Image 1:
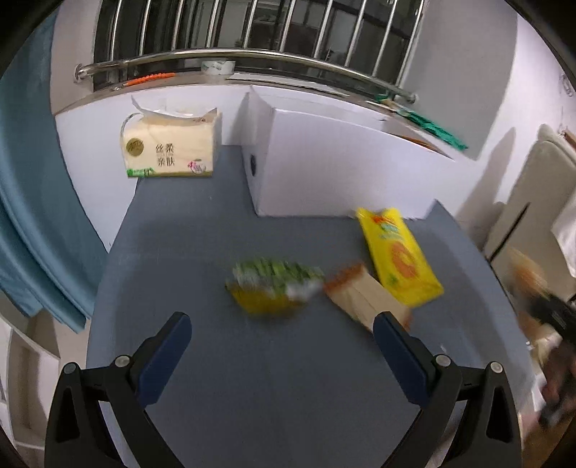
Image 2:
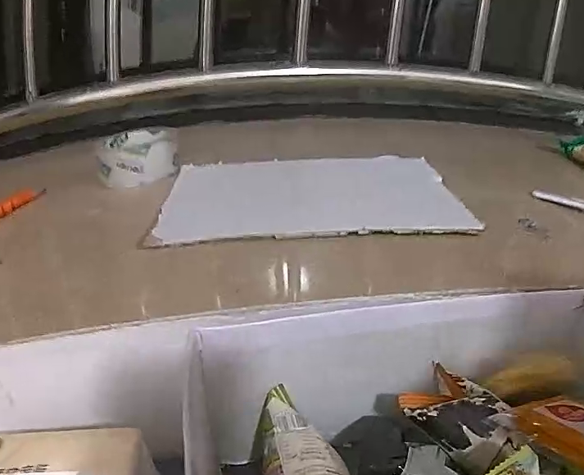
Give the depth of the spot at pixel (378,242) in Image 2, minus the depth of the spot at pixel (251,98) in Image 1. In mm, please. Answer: 115
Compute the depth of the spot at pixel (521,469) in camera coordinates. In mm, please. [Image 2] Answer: 222
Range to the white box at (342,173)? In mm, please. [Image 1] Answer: 215
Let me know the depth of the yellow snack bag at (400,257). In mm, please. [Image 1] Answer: 214
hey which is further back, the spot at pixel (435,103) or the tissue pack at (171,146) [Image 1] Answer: spot at pixel (435,103)
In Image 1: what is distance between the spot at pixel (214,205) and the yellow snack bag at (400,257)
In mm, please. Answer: 212
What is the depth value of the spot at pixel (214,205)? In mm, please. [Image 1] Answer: 239
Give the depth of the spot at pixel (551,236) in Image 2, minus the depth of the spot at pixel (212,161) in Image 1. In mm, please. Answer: 145
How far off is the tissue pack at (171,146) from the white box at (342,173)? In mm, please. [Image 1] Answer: 208
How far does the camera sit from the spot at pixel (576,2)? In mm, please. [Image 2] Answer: 743
